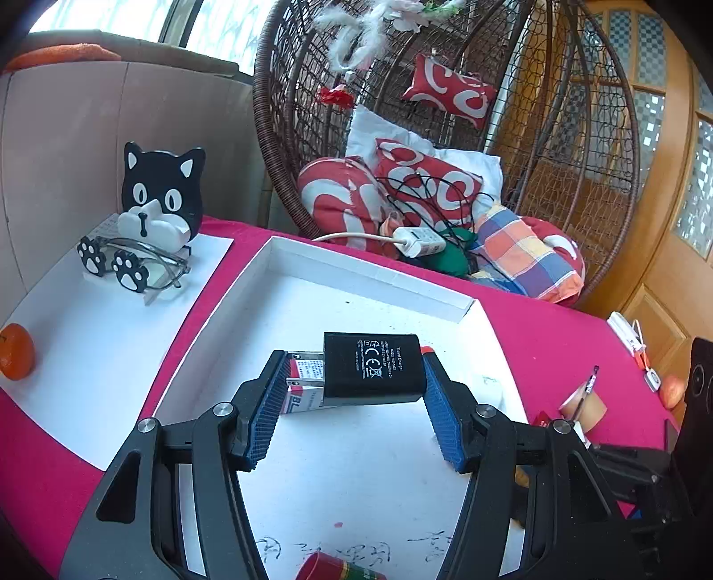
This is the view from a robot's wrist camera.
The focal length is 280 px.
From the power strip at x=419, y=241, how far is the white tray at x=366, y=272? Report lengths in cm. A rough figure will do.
about 18 centimetres
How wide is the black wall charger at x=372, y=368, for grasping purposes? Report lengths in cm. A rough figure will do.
about 4 centimetres
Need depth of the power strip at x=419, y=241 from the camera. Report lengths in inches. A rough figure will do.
about 17 inches
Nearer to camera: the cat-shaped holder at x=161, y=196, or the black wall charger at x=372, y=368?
the black wall charger
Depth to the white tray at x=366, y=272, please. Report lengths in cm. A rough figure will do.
about 30 centimetres
